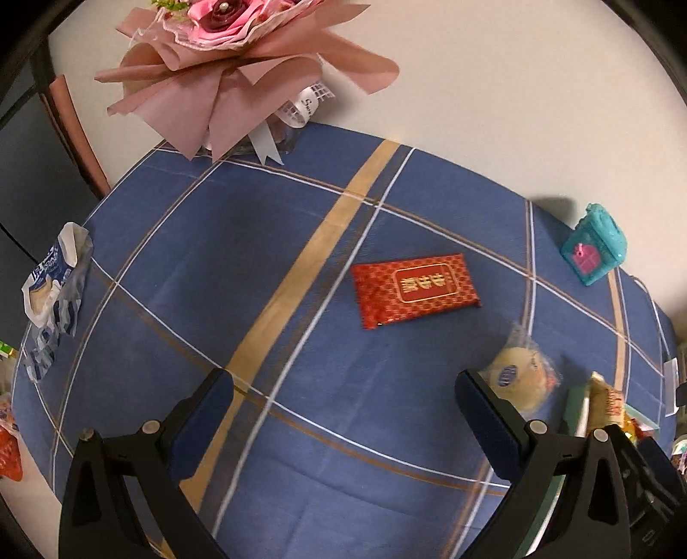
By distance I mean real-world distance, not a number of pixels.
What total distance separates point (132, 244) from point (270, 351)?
9.24 inches

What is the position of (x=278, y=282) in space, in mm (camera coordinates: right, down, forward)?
(-57, -11, 233)

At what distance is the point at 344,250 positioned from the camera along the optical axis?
0.251 meters

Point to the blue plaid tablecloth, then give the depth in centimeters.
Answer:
(223,257), 24.2 centimeters

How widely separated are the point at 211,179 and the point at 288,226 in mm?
149

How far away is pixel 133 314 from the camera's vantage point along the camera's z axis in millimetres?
209

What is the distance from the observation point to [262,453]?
16.9 centimetres

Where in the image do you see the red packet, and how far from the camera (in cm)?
[414, 289], 22.4 cm

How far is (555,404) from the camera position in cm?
18.5

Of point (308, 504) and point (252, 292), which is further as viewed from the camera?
point (252, 292)

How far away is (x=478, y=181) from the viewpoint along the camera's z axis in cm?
31.6

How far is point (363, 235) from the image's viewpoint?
26.0 cm

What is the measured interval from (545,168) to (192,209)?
478 millimetres

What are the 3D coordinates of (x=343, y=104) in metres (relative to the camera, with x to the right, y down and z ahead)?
(0.001, -0.287, 0.323)

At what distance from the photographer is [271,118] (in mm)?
231

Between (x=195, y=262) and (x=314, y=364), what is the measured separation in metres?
0.159

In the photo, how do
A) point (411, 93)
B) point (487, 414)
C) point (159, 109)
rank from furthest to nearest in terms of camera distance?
point (411, 93)
point (159, 109)
point (487, 414)

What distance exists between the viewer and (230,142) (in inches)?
7.93

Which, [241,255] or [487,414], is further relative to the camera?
[241,255]
